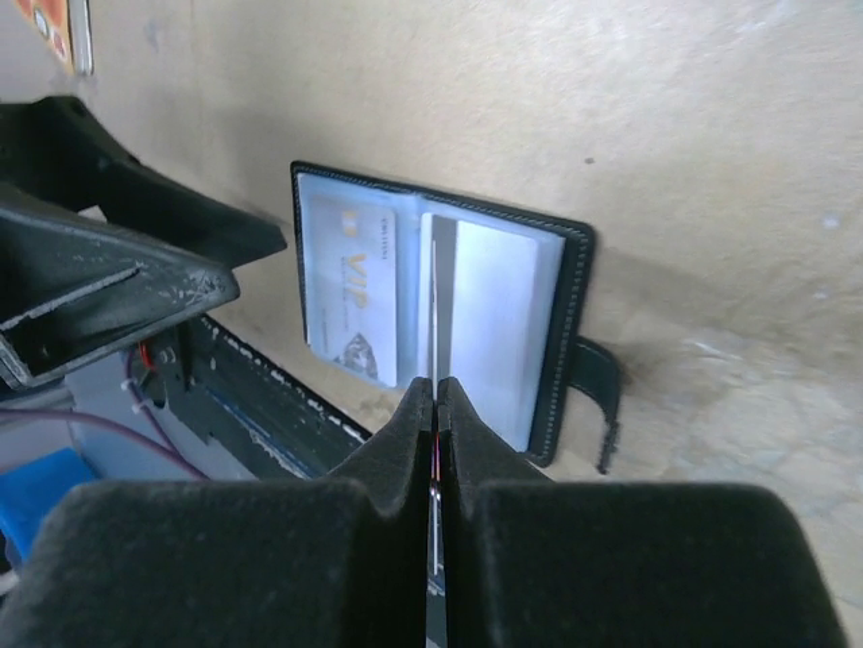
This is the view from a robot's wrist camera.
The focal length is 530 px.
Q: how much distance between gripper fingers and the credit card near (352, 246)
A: 113mm
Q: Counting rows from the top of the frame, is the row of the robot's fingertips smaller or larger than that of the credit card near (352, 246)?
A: larger
